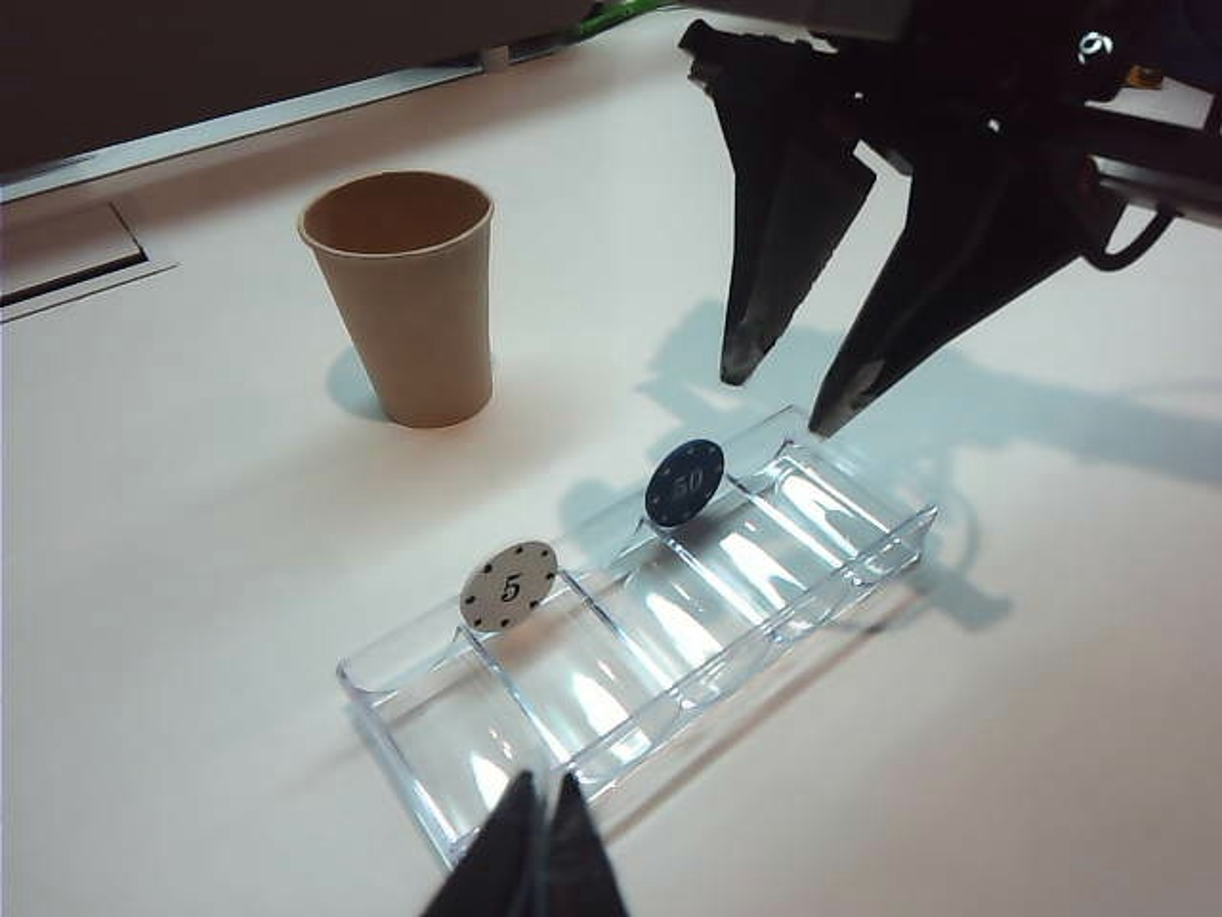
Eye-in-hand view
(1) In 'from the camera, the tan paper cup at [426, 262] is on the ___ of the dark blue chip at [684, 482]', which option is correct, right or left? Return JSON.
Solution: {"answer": "left"}
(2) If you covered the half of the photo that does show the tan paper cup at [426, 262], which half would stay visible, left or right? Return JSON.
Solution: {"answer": "right"}
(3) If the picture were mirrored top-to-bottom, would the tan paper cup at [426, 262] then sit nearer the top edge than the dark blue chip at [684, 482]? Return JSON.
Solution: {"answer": "no"}
